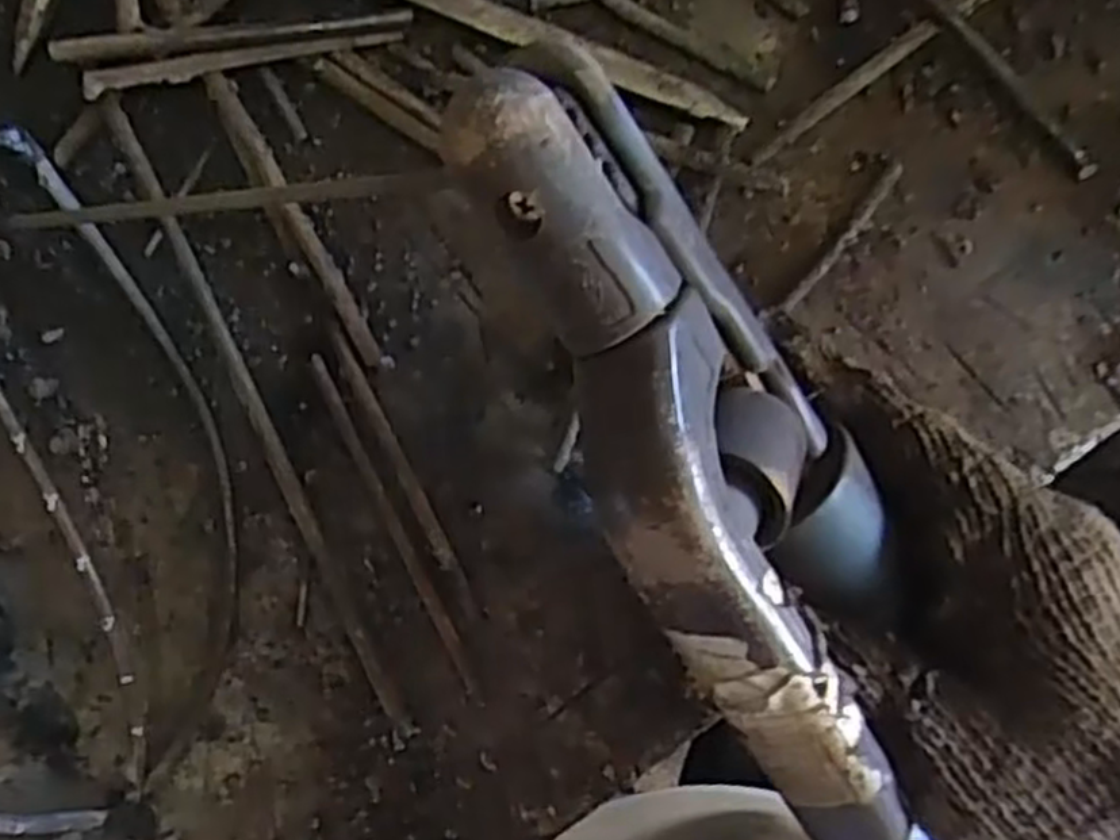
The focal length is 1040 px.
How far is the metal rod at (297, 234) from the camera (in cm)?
32.2
